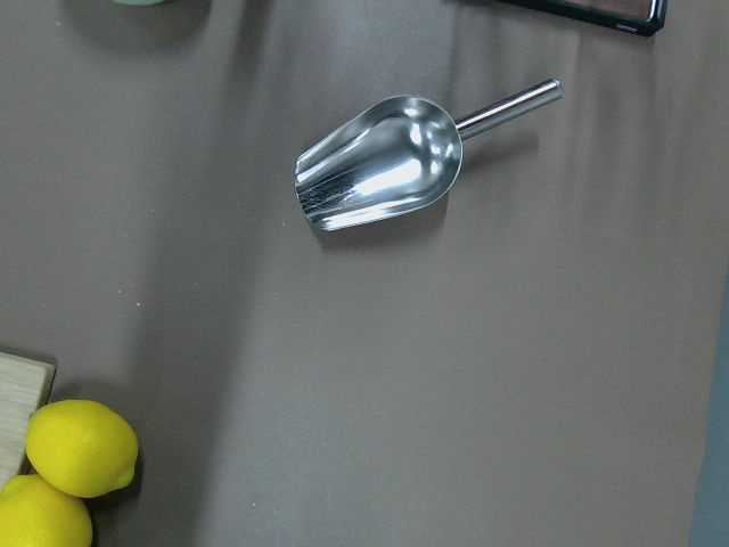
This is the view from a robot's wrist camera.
**Need depth of pixel [442, 34] from the camera. Measure in meters. Return JSON.**
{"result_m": 0.492}

**Need depth of pixel [563, 365] from the camera. Measure in meters. Return JSON.**
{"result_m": 0.475}

**Need depth of pixel [358, 471] from the camera. Measure in meters. Return JSON.**
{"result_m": 0.457}

**Need depth of pixel [441, 377] from the camera. Measure in meters. Return JSON.**
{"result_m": 0.468}

